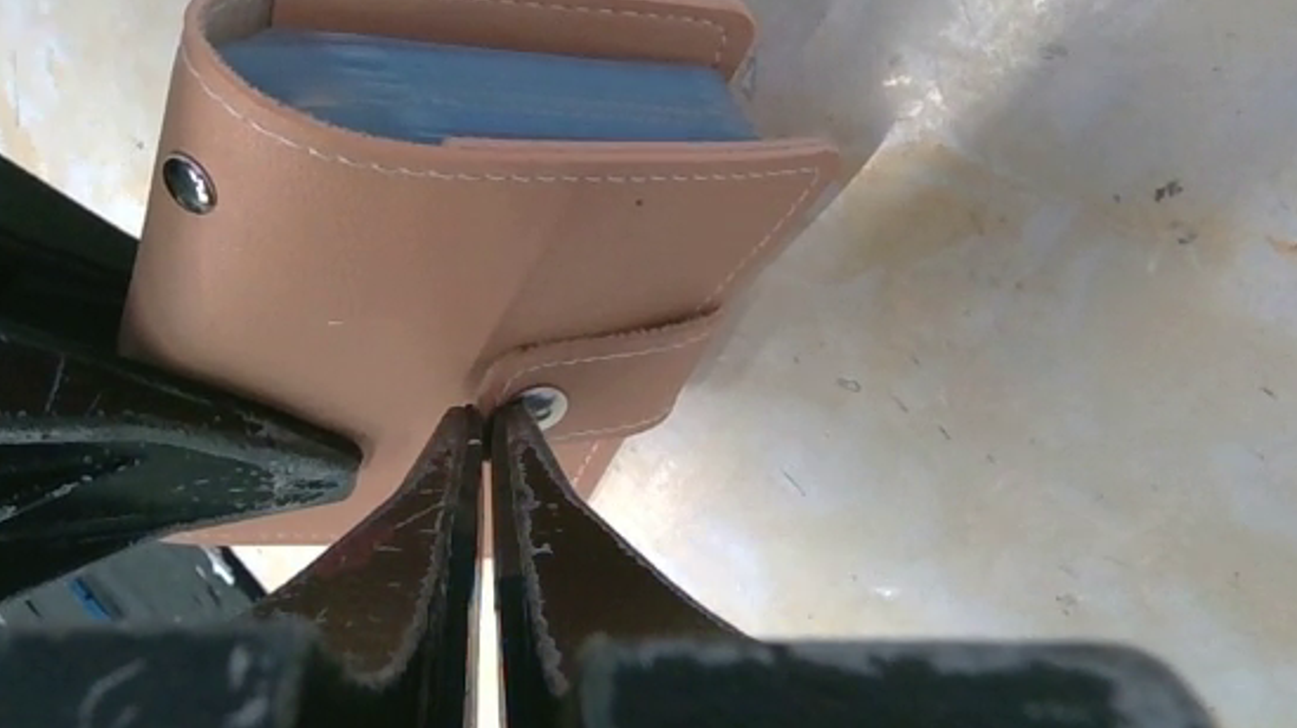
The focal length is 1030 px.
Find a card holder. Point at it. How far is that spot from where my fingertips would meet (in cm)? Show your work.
Where the fingertips would meet: pixel (490, 427), depth ~ 14.9 cm
Card holder: pixel (395, 277), depth ~ 11.4 cm
Forward = object depth - fingertip depth = 11.4 - 14.9 = -3.5 cm
Right of the fingertips ~ -1.0 cm
Down from the fingertips ~ -2.1 cm
Distance = sqrt(forward**2 + right**2 + down**2) = sqrt((-3.5)**2 + (-1.0)**2 + (-2.1)**2) = 4.2 cm
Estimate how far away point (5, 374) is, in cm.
10.9
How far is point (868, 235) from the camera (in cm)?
14.2
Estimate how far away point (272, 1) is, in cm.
10.2
